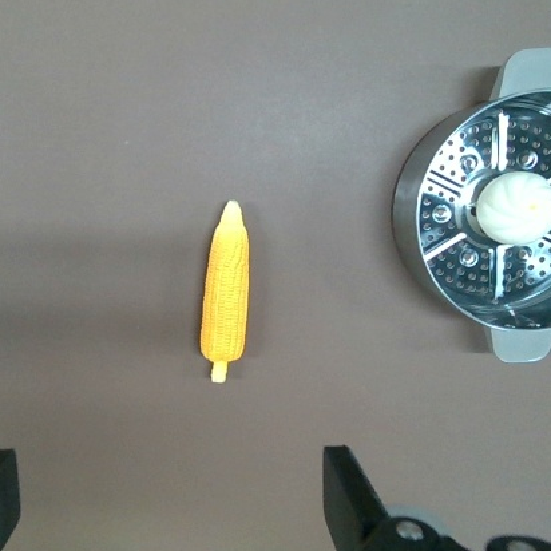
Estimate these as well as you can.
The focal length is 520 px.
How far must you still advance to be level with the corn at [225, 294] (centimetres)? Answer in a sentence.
The remaining forward travel before the fingers are even with the corn at [225, 294] is 40.3 centimetres.

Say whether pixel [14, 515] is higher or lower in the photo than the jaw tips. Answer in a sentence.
Pixel [14, 515] is lower in the photo.

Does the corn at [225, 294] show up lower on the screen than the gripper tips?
Nope.

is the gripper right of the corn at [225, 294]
nope

